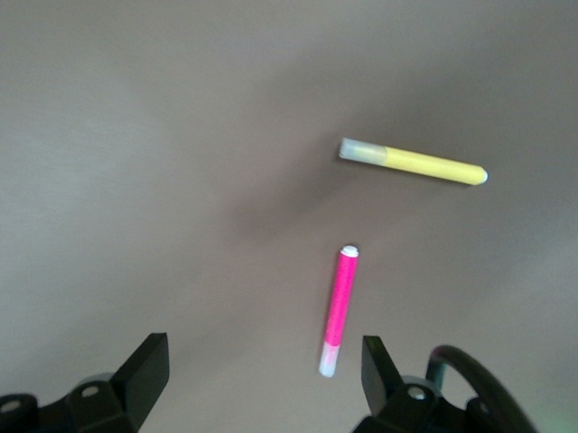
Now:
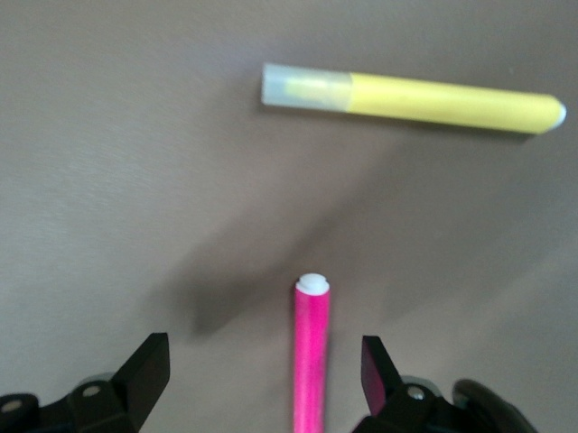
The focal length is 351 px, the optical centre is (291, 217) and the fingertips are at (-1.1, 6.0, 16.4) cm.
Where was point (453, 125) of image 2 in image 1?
[433, 176]
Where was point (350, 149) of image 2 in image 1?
[380, 183]
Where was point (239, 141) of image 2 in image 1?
[323, 172]
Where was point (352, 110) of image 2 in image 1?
[385, 165]
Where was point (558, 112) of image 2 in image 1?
[484, 175]
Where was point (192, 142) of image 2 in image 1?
[298, 170]
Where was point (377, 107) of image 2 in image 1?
[397, 165]
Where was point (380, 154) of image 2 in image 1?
[395, 187]
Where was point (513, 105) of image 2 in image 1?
[463, 170]
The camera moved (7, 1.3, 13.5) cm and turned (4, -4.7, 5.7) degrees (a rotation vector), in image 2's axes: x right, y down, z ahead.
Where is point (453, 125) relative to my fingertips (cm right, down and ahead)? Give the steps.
Same point in image 1: (433, 176)
Lens distortion: small
Without the rotation = (433, 176) rotated by (-4, 4.7, -5.7) degrees = (463, 184)
Disparity in y = 184 - 125 = 59 px
Pixels from centre = 184 - 217 = -33 px
Depth = (focal length * move down - pixels from centre * move ahead) / disparity = (351 * 1.3 - (-33) * 13.5) / 59 = (456.3 - (-445.5)) / 59 = 901.8 / 59 = 15.3 cm
Right of the camera ~ 7.2 cm
Down from the camera ~ -4.1 cm
From the fingertips = (right, down, depth) - fingertips = (7.2, -4.1, 15.3) - (-1.1, 6.0, 16.4) = (8.3, -10.1, -1.1) cm
Is that point where the fingertips would close? no
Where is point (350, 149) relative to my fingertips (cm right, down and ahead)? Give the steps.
Same point in image 1: (380, 183)
Lens distortion: small
Without the rotation = (380, 183) rotated by (-4, 4.7, -5.7) degrees = (408, 197)
Disparity in x = 408 - 350 = 58 px
Pixels from centre = 408 - 291 = 117 px
Depth = (focal length * move right - pixels from centre * move ahead) / disparity = (351 * 7 - 117 * 13.5) / 58 = (2457 - 1579.5) / 58 = 877.5 / 58 = 15.1 cm
Right of the camera = (x - centre x) * depth / focal length = (350 - 291) * 15.1 / 351 = 2.5 cm
Down from the camera = (y - centre y) * depth / focal length = (149 - 217) * 15.1 / 351 = -2.9 cm
From the fingertips = (right, down, depth) - fingertips = (2.5, -2.9, 15.1) - (-1.1, 6.0, 16.4) = (3.6, -8.9, -1.3) cm
Is that point where the fingertips would close? no
